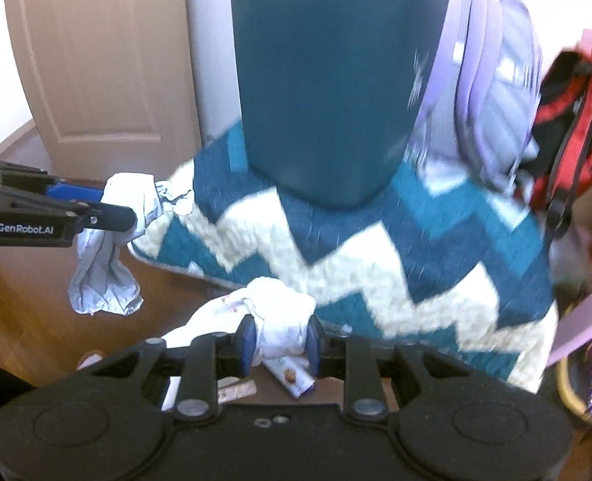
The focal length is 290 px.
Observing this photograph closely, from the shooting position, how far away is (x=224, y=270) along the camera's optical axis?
487 mm

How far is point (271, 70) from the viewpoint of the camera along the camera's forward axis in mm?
275

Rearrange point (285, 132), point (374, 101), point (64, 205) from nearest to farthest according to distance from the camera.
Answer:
point (64, 205) < point (374, 101) < point (285, 132)

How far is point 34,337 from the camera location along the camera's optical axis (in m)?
0.575

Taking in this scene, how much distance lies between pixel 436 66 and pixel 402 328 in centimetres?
43.1

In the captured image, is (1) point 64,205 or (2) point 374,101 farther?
(2) point 374,101

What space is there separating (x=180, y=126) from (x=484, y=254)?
0.815m

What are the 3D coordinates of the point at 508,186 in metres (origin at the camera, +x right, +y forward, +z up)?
(0.371, 0.416, 0.097)

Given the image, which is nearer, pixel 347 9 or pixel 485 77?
pixel 347 9

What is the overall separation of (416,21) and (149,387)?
30.7 cm

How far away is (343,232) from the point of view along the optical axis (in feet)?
1.166

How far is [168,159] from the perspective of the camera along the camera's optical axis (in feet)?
2.873

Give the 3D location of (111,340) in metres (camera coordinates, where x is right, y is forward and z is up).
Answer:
(-0.464, 0.617, -0.249)

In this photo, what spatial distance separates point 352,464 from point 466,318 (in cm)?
37.7

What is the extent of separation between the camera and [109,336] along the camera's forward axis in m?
0.621

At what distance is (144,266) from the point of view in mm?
765

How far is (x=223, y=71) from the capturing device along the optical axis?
761 millimetres

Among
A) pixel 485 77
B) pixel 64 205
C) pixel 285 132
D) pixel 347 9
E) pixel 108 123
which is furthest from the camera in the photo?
pixel 108 123

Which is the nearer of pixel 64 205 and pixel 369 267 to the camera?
pixel 64 205

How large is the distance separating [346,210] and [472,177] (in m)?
0.277

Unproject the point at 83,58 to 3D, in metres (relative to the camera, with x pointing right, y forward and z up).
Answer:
(-0.627, 0.595, 0.561)

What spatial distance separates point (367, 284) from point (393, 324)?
8.8 centimetres

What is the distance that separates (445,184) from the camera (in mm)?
443
